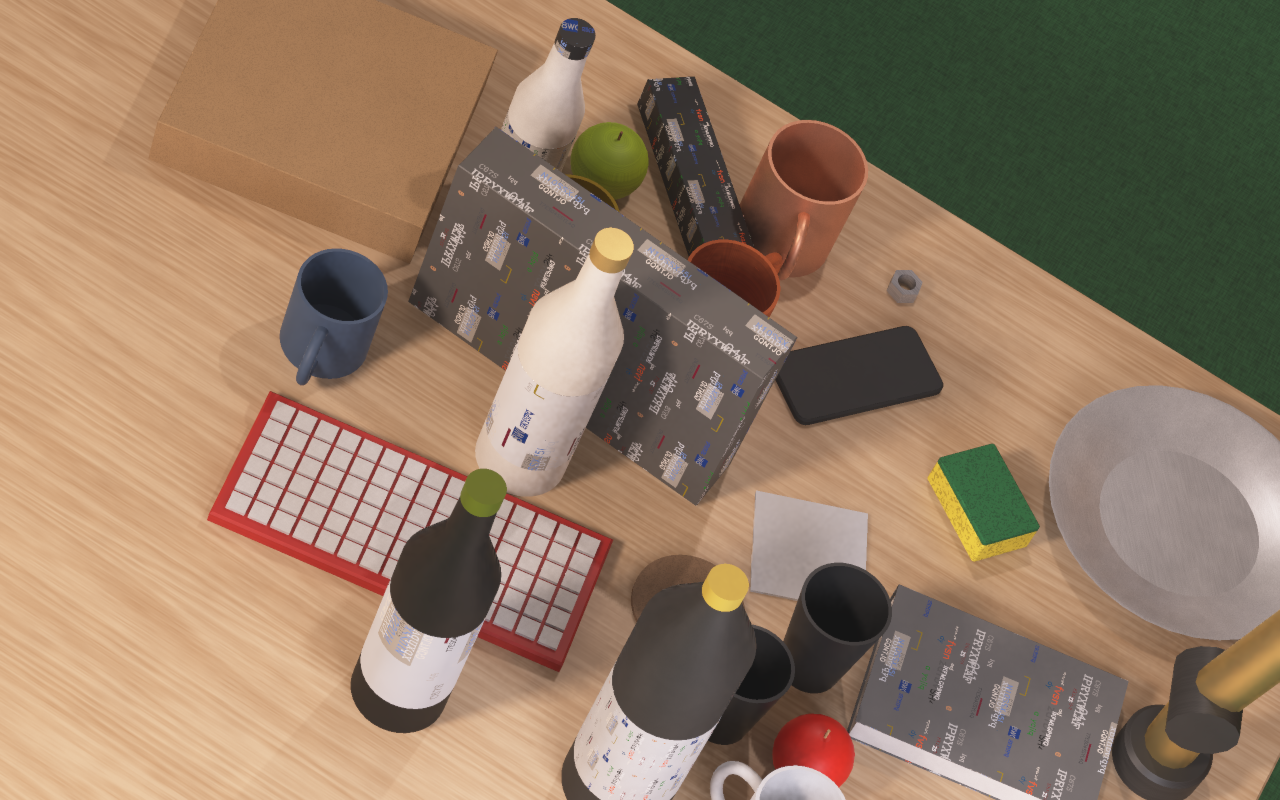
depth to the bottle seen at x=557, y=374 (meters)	2.71
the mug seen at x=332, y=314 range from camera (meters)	2.90
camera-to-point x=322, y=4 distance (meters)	3.01
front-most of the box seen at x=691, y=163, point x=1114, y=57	box seen at x=691, y=163
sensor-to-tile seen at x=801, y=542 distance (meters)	2.90
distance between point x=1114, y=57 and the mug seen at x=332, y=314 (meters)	1.54
